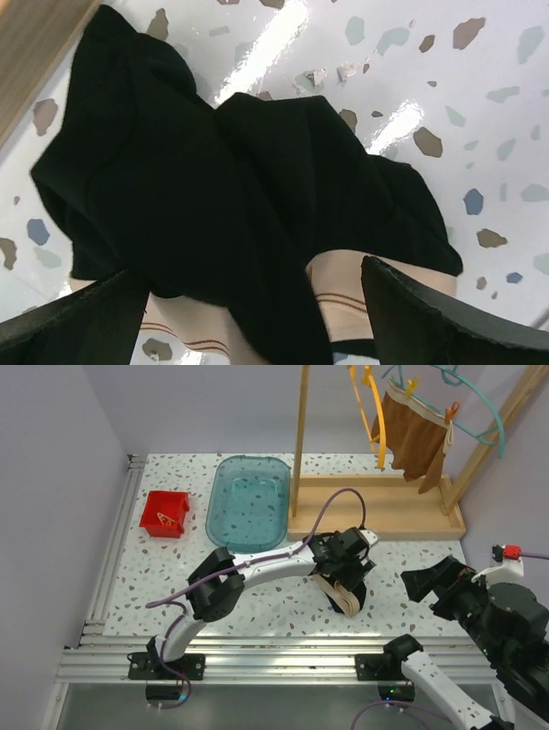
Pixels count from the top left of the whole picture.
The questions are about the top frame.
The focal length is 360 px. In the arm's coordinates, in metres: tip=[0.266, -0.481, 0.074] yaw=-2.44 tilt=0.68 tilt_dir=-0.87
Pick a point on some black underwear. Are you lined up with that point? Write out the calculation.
Black underwear: pixel (234, 210)
Going straight down, the gripper lands at: (256, 263)
Gap right in the picture ≈ -0.006 m
Gap up in the picture ≈ 0.026 m
Picture right, in the arm's axes = (cos(yaw), sin(yaw)) = (cos(-2.44), sin(-2.44)) = (-0.764, -0.645)
Picture up, in the arm's axes = (-sin(yaw), cos(yaw)) = (0.645, -0.764)
Move = gap right × picture right + gap up × picture up = -0.006 × (-0.764, -0.645) + 0.026 × (0.645, -0.764) = (0.021, -0.016) m
Target = tip + move = (0.266, -0.481) + (0.021, -0.016) = (0.287, -0.497) m
Distance to move = √(0.021² + (-0.016)²) = 0.026 m
Lined up (within 0.02 m)? 0.026 ≥ 0.02, so no
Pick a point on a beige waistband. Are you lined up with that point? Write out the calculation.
Beige waistband: pixel (344, 294)
Going straight down, the gripper lands at: (256, 263)
Gap right in the picture ≈ 0.046 m
Gap up in the picture ≈ -0.030 m
Picture right, in the arm's axes = (cos(yaw), sin(yaw)) = (cos(-2.44), sin(-2.44)) = (-0.764, -0.645)
Picture up, in the arm's axes = (-sin(yaw), cos(yaw)) = (0.645, -0.764)
Move = gap right × picture right + gap up × picture up = 0.046 × (-0.764, -0.645) + (-0.030) × (0.645, -0.764) = (-0.054, -0.007) m
Target = tip + move = (0.266, -0.481) + (-0.054, -0.007) = (0.212, -0.488) m
Distance to move = √((-0.054)² + (-0.007)²) = 0.054 m
Lined up (within 0.02 m)? 0.054 ≥ 0.02, so no
